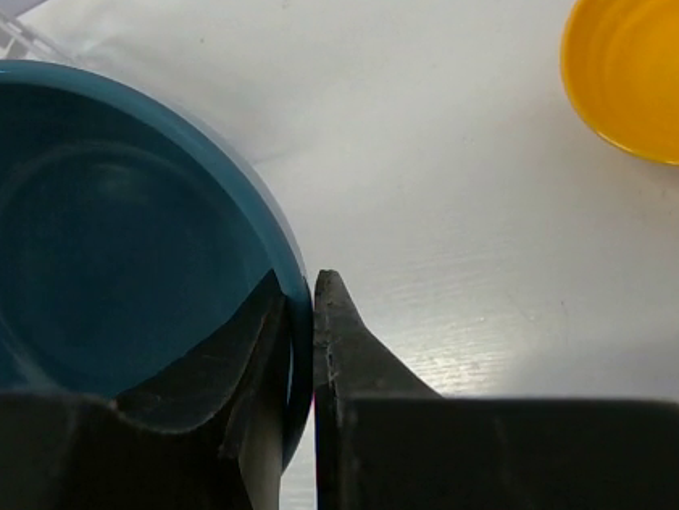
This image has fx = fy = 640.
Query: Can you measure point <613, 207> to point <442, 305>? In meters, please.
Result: 0.105 meters.
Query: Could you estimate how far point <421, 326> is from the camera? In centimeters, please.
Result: 36.5 centimeters.
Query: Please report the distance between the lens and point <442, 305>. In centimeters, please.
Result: 36.2 centimeters.
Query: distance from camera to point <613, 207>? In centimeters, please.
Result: 33.1 centimeters.
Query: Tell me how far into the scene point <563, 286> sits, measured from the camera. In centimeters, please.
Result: 33.3 centimeters.
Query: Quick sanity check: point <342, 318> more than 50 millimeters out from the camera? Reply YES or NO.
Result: YES.
